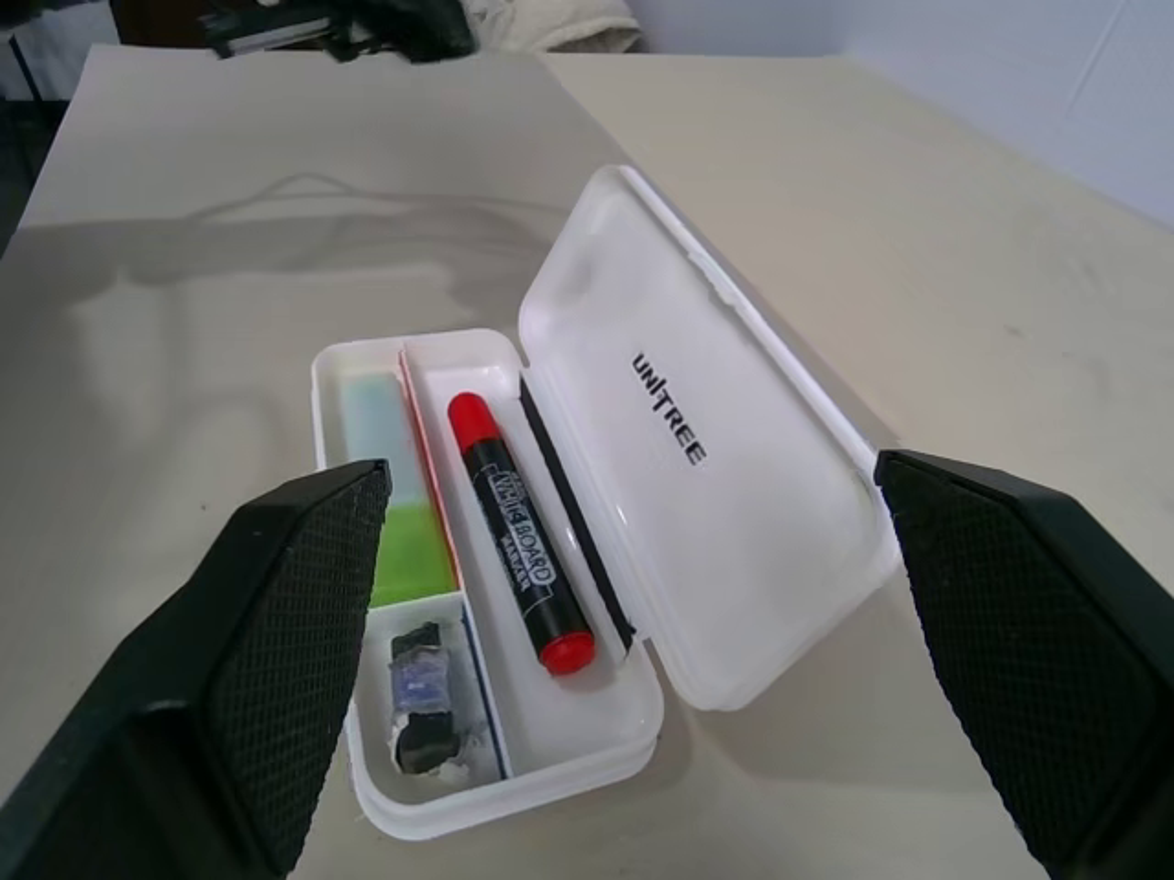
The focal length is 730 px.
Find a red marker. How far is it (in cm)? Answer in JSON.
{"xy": [556, 624], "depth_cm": 21.7}
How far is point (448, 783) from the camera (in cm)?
19.5
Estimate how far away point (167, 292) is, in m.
0.346
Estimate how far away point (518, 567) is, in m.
0.234
